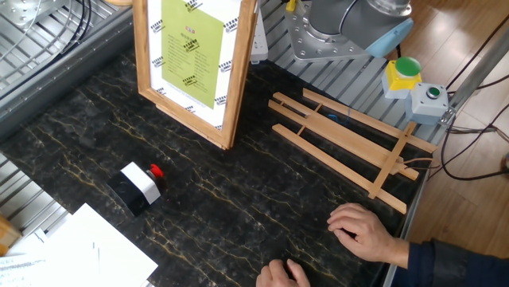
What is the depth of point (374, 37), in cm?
87.0
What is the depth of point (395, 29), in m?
0.85
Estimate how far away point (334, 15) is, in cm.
92.0
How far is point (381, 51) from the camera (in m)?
0.88
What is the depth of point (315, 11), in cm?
96.2
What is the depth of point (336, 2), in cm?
90.3
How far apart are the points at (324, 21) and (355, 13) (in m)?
0.10
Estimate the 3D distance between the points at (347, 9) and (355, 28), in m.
0.05
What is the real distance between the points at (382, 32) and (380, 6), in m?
0.06
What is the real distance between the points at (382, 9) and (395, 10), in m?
0.03
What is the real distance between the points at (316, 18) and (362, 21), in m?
0.14
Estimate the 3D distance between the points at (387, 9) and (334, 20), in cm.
14.1
